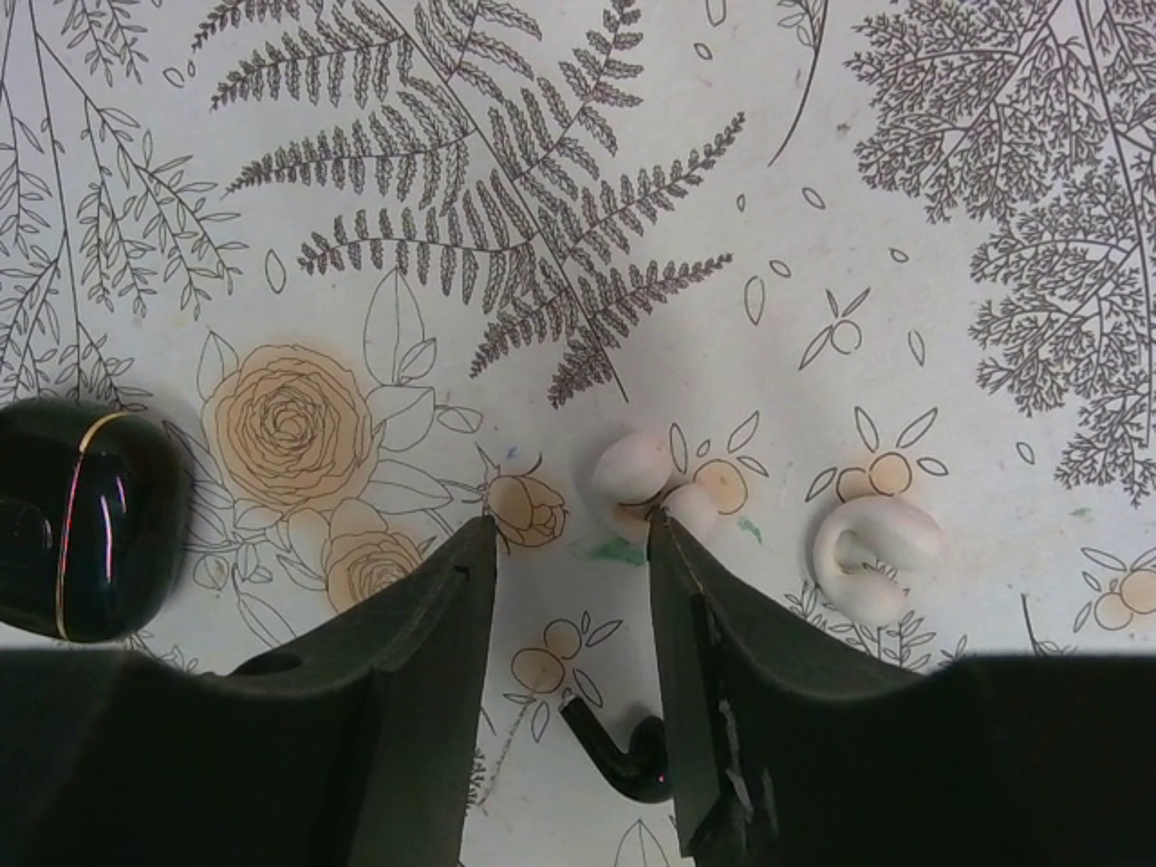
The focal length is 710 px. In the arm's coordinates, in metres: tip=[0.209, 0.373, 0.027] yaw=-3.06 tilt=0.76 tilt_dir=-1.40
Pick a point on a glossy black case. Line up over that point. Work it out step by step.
Glossy black case: at (73, 519)
Where the gripper would land: (577, 519)
Error right in the picture ≈ -0.102 m
Error up in the picture ≈ 0.002 m
Picture right, in the arm's axes = (cos(yaw), sin(yaw)) = (cos(-3.06), sin(-3.06)) = (-0.997, -0.082)
Picture up, in the arm's axes = (-sin(yaw), cos(yaw)) = (0.082, -0.997)
Move = error right × picture right + error up × picture up = -0.102 × (-0.997, -0.082) + 0.002 × (0.082, -0.997) = (0.102, 0.006) m
New position = tip + move = (0.209, 0.373) + (0.102, 0.006) = (0.311, 0.379) m
Length of the move = √(0.102² + 0.006²) = 0.102 m
Lined up before the move (within 0.02 m)? 0.102 ≥ 0.02, so no
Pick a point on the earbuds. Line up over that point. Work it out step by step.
Earbuds: at (636, 470)
Where the gripper would land: (577, 519)
Error right in the picture ≈ 0.014 m
Error up in the picture ≈ 0.012 m
Picture right, in the arm's axes = (cos(yaw), sin(yaw)) = (cos(-3.06), sin(-3.06)) = (-0.997, -0.082)
Picture up, in the arm's axes = (-sin(yaw), cos(yaw)) = (0.082, -0.997)
Move = error right × picture right + error up × picture up = 0.014 × (-0.997, -0.082) + 0.012 × (0.082, -0.997) = (-0.013, -0.013) m
New position = tip + move = (0.209, 0.373) + (-0.013, -0.013) = (0.196, 0.360) m
Length of the move = √((-0.013)² + (-0.013)²) = 0.018 m
Lined up before the move (within 0.02 m)? 0.018 < 0.02, so yes
